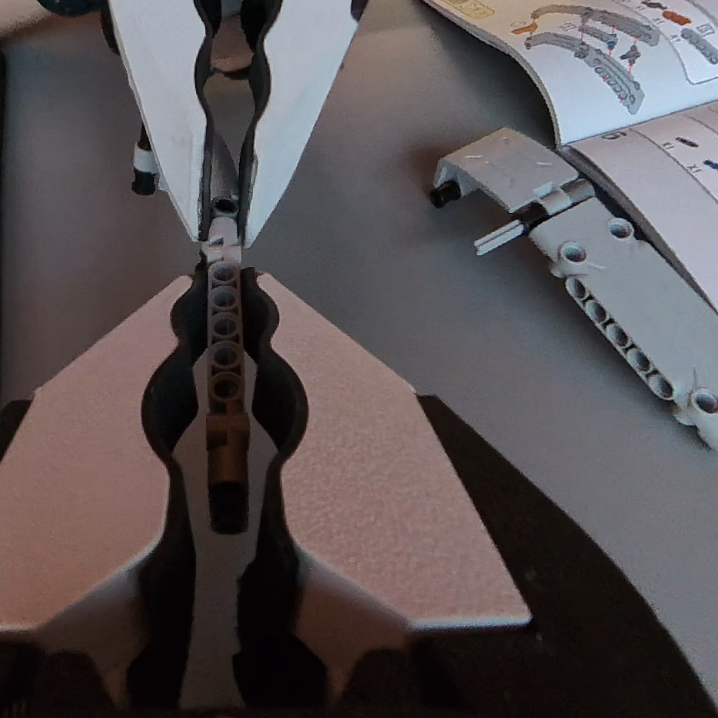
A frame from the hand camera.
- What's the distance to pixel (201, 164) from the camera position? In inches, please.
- It's about 5.7 in away.
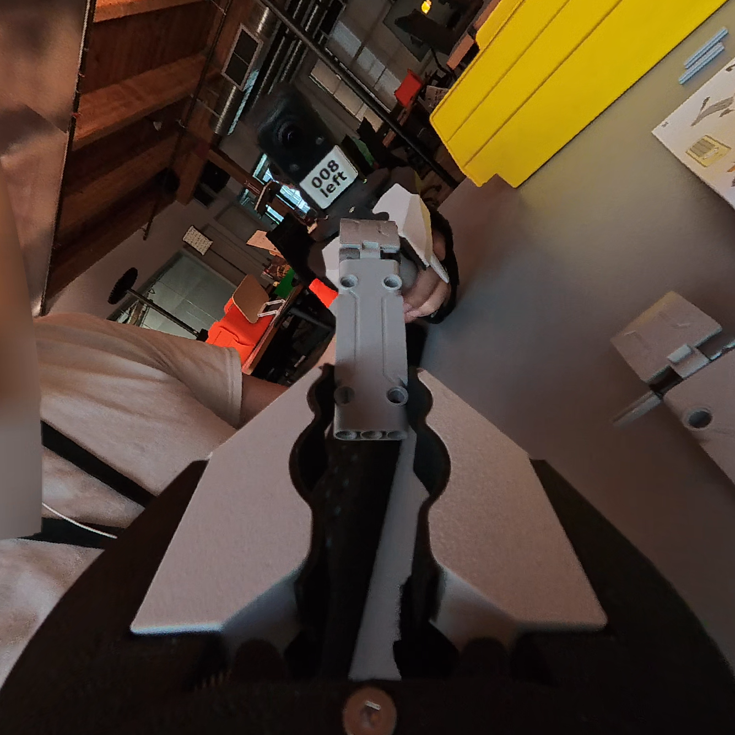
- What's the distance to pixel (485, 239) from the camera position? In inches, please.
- It's about 16.4 in away.
